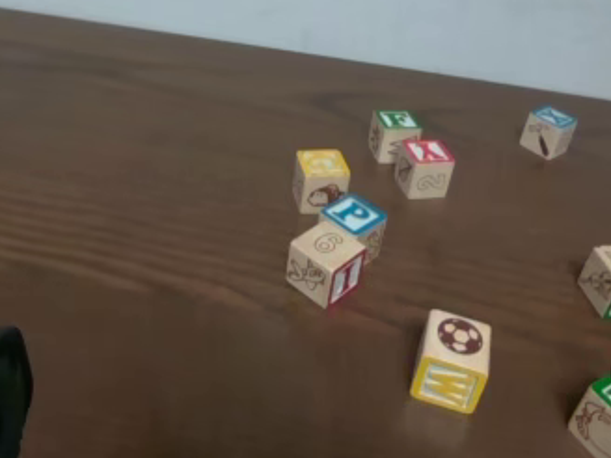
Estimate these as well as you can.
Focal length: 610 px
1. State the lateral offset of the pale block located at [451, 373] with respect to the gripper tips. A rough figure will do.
Right by 6 cm.
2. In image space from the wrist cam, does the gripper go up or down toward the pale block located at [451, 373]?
Down.
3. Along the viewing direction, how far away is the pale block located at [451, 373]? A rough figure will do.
Roughly 27 cm.
